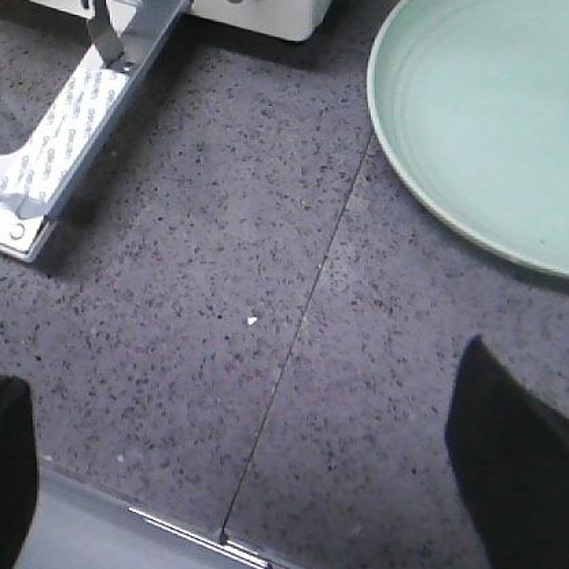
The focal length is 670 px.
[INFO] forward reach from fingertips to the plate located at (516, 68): 26 cm
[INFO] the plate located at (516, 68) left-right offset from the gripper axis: right by 15 cm
